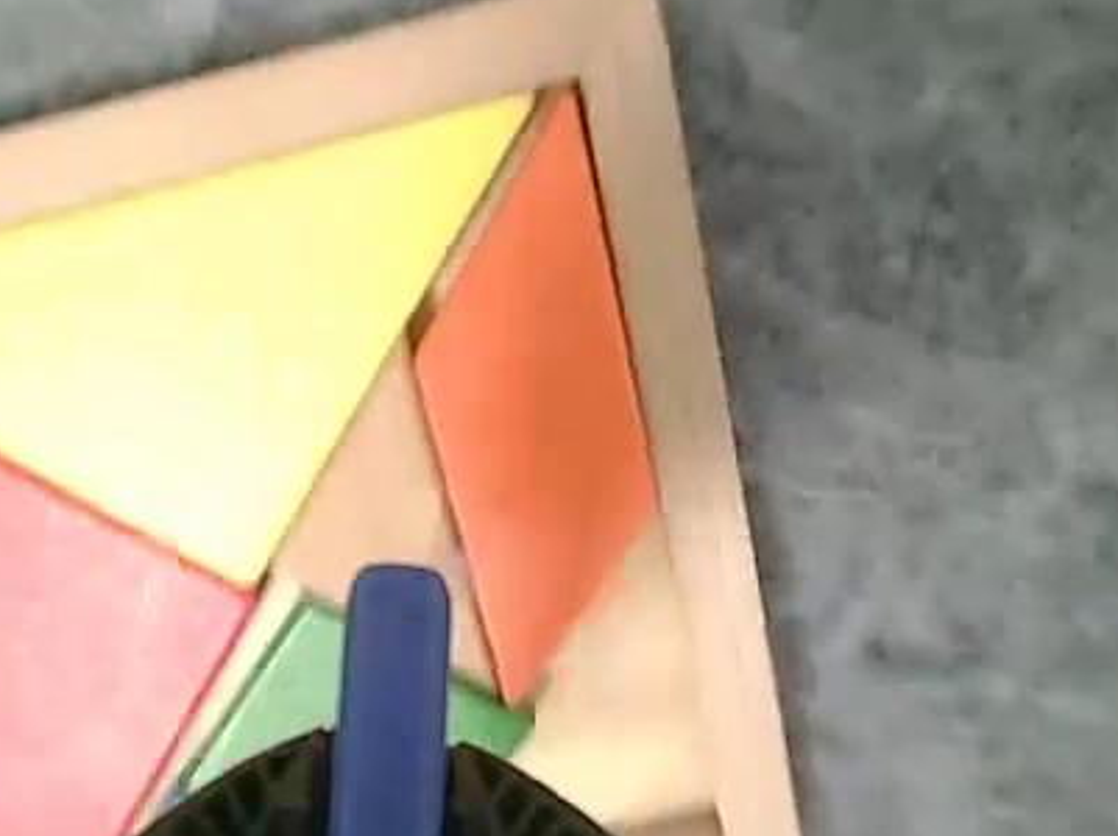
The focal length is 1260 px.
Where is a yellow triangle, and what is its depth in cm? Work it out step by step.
Pixel: (171, 349)
Edge pixels: (138, 196), (241, 584)
Apparent span = √((241 − 138)² + (584 − 196)²) = 401 px
Real span ≈ 5.0 cm
Depth = focal length × real span / apparent span = 1260 × 5.0 / 401 = 15.7 cm
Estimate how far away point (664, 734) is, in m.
0.179
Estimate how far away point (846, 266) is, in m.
0.159
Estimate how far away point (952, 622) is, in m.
0.176
